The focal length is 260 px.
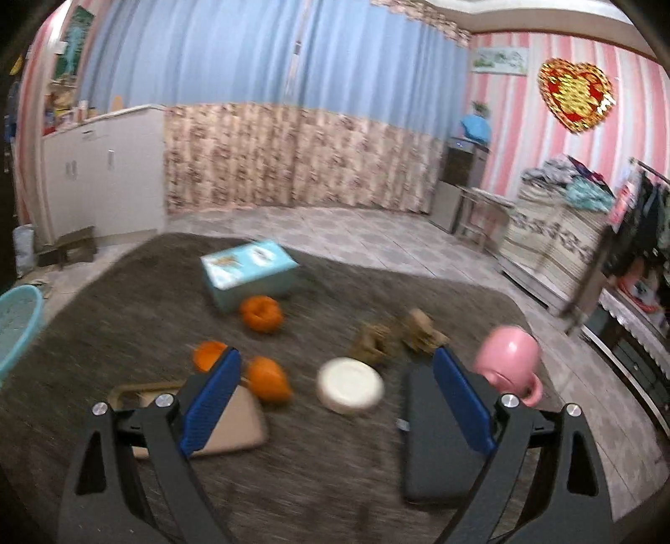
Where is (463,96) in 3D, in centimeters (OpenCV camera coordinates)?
(151.4, -211.4, 222.4)

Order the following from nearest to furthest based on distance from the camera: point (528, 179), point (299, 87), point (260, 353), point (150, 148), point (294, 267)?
point (260, 353)
point (294, 267)
point (150, 148)
point (528, 179)
point (299, 87)

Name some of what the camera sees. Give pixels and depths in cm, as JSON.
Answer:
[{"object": "rug", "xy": [126, 318], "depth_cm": 25.2}]

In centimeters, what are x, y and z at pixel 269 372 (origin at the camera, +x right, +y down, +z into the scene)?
(-5.8, 8.6, 21.1)

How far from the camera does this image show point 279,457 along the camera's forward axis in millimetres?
169

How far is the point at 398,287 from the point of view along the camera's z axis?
39.6 centimetres

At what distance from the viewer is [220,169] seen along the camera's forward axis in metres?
1.964

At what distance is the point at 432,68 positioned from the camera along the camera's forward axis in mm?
1960

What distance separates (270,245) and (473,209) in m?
2.641

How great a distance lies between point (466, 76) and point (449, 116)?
0.667m

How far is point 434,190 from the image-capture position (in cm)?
275.5

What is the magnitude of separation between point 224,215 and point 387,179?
168.7 cm

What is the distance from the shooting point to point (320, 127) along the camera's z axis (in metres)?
2.074

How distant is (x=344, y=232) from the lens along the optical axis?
2.054m

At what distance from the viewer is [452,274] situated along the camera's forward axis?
171.2cm

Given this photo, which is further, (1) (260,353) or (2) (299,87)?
(2) (299,87)

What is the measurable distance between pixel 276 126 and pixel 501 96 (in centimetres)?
237.8

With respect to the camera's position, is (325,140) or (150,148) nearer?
(150,148)
